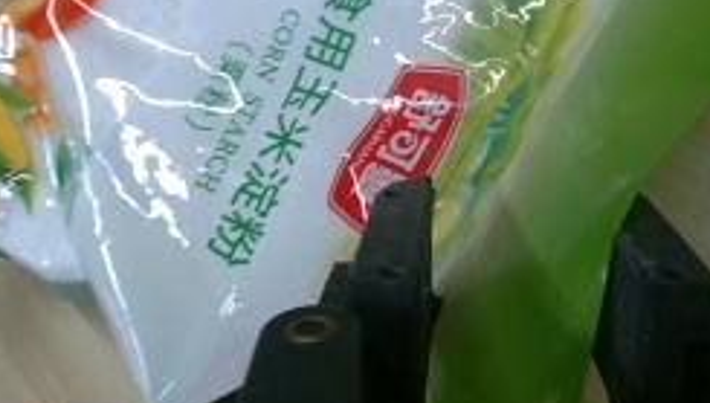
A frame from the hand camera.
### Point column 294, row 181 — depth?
0.128 m.

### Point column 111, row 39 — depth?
0.154 m.

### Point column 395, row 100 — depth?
0.119 m.

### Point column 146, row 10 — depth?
0.153 m.

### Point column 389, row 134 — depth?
0.116 m.

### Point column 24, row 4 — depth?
0.163 m.

